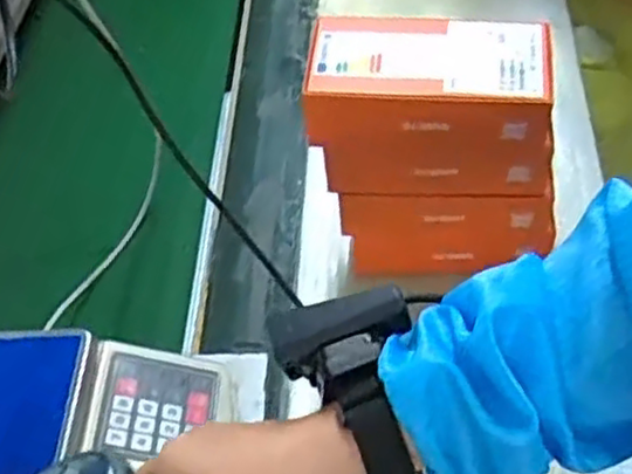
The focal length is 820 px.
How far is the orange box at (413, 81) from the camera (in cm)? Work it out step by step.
Endpoints: (303, 86), (552, 84)
Actual span ~ 19.1 cm
Span in pixels = sqrt((552 - 303)**2 + (86 - 84)**2) = 249 px
Depth = focal length * actual span / span in pixels = 820 * 19.1 / 249 = 62.9 cm
